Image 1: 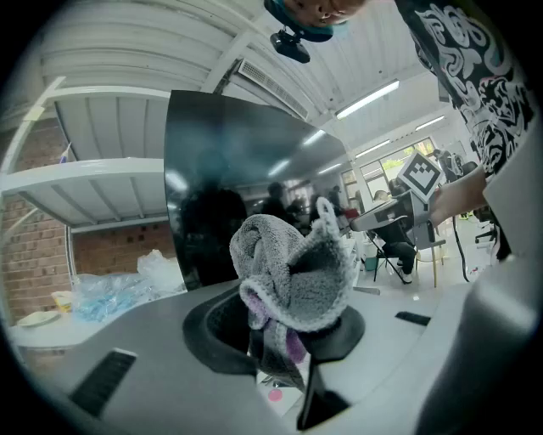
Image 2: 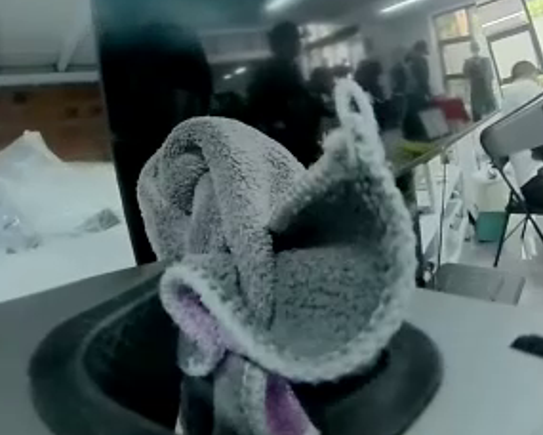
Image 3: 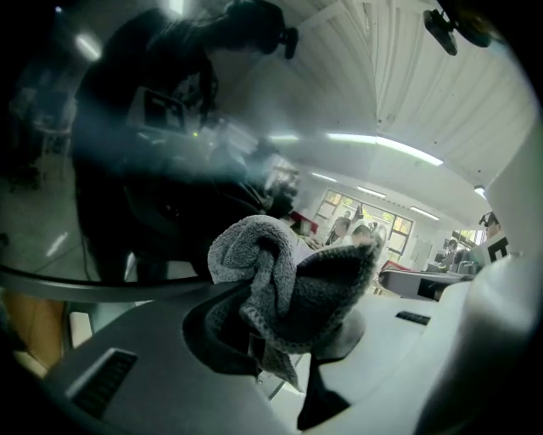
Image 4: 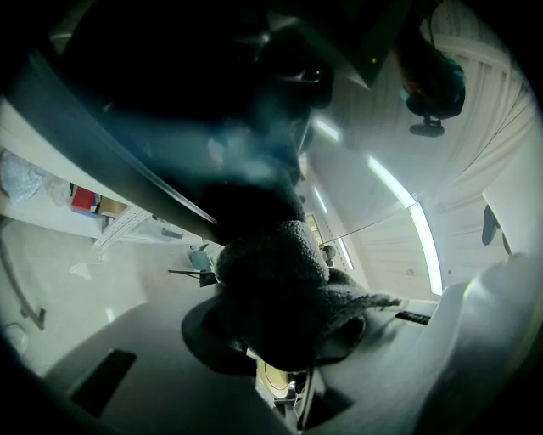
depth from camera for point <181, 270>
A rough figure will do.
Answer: 101 cm.
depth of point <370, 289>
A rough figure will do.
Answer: 251 cm.
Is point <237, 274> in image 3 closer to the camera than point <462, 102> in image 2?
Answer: Yes.
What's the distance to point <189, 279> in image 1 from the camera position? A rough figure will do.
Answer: 23 cm.
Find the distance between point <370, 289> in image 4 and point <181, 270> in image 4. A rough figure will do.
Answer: 389 cm.
